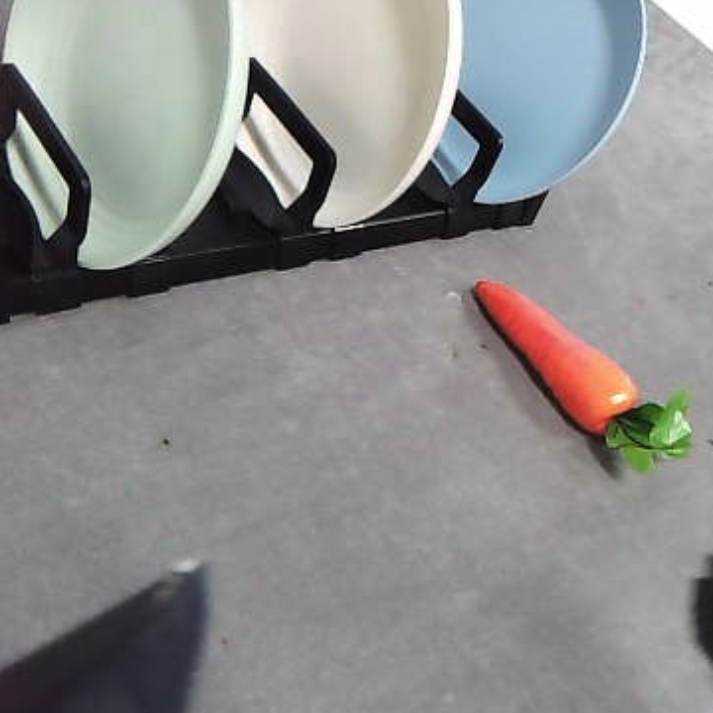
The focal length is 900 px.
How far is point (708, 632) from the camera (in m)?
0.131
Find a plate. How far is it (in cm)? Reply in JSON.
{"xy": [127, 30], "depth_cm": 48.3}
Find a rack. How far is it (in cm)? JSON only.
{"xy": [16, 272], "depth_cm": 45.6}
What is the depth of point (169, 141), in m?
0.466
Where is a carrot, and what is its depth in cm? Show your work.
Position in the image: (589, 385)
Edge pixels: (503, 335), (689, 449)
Apparent size = √((689 − 503)² + (449 − 335)²) = 218 px
True size ≈ 14.0 cm
Depth = focal length × true size ÷ apparent size = 900 × 14.0 ÷ 218 = 57.8 cm
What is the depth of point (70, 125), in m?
0.503
